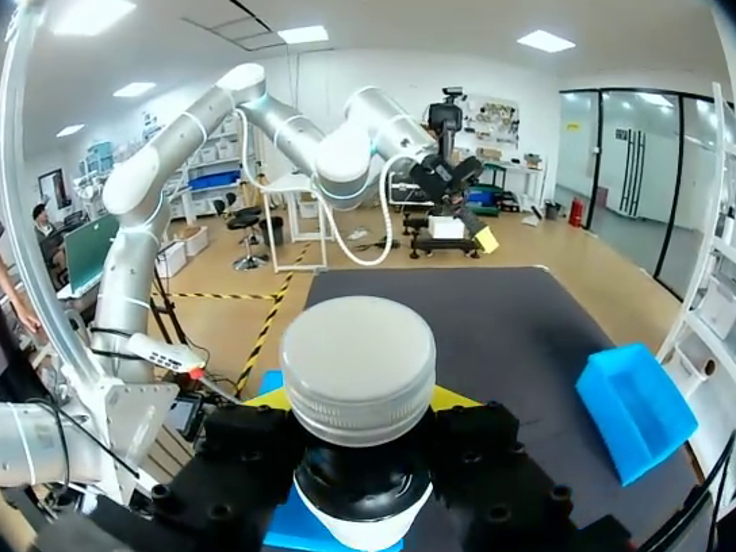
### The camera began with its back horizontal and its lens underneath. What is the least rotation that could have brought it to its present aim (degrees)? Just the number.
62

